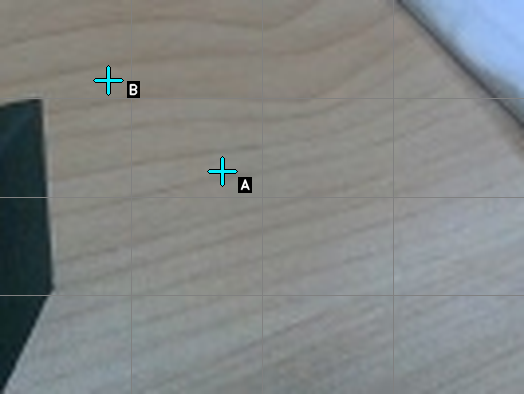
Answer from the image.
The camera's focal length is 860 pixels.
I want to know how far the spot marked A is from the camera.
17 cm
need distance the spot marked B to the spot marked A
3 cm
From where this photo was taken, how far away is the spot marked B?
18 cm
